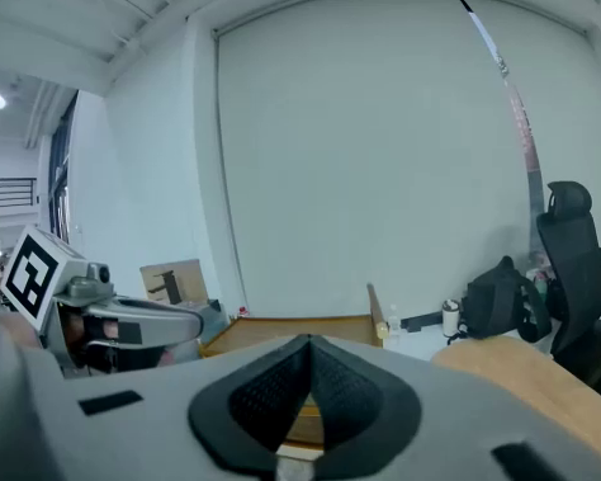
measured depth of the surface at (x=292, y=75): 0.877 m
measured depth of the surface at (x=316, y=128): 0.887 m
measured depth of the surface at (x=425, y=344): 0.790 m
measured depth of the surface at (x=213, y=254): 0.902 m
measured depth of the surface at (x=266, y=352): 0.084 m
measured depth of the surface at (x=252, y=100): 0.940 m
